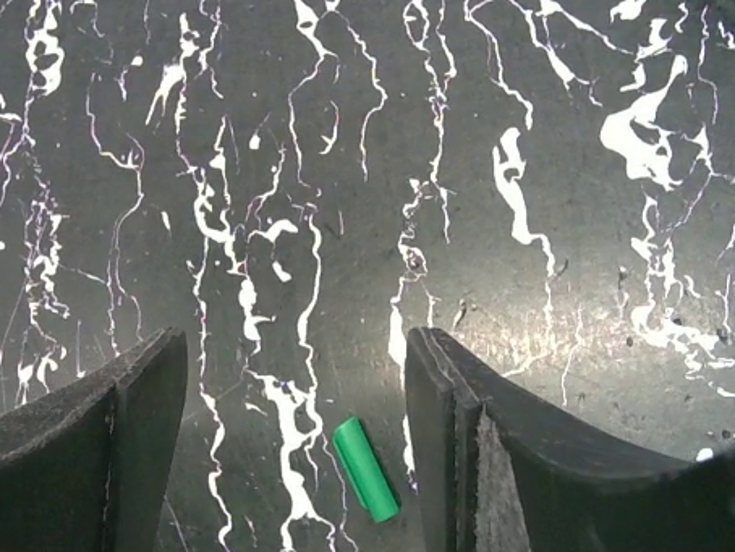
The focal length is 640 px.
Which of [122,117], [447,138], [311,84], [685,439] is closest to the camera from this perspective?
[685,439]

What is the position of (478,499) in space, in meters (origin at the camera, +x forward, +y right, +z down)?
(0.091, 0.016, 0.032)

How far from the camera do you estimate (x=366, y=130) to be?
0.299 metres

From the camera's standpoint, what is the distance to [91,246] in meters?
0.322

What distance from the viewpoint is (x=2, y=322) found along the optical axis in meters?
0.326

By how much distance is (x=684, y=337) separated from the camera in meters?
0.252

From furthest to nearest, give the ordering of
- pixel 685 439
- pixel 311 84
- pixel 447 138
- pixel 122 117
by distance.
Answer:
pixel 122 117, pixel 311 84, pixel 447 138, pixel 685 439

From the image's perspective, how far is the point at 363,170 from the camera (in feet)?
0.971

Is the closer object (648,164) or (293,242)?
(648,164)

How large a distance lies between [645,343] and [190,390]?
0.647 ft

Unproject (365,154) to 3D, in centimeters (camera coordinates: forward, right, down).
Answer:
(29.7, -0.1, -5.7)

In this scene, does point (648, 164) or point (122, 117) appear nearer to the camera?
point (648, 164)

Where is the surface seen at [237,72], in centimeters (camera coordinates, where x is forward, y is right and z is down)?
(32.2, -6.7, -10.5)

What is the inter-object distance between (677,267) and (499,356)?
7.8 cm

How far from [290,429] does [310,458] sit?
1.5 centimetres

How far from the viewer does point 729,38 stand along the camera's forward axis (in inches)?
10.63

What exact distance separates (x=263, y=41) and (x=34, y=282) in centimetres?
17.4

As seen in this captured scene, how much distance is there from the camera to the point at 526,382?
0.262m

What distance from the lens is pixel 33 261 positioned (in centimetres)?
32.9

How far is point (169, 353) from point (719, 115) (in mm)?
244

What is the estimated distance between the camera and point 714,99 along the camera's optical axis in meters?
0.267

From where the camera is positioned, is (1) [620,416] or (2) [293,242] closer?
(1) [620,416]

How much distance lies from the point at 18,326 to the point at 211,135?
14.3 centimetres
